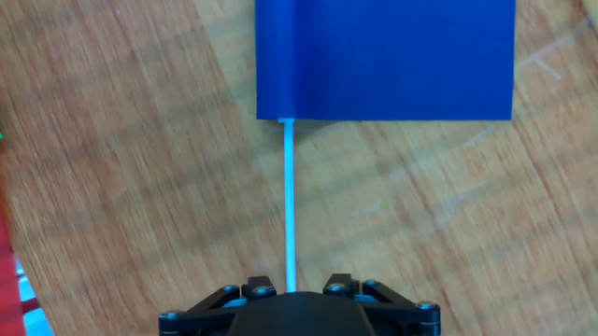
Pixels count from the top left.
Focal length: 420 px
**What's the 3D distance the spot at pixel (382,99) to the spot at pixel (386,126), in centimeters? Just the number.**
1.8

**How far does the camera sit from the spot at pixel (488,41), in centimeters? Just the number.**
27.5

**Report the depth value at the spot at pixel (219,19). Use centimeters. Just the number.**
26.4

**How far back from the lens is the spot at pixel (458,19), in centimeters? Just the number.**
27.2

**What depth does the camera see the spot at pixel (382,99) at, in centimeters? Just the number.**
27.4

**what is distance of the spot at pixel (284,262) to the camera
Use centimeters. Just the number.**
28.1

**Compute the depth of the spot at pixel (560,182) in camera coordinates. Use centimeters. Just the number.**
28.7

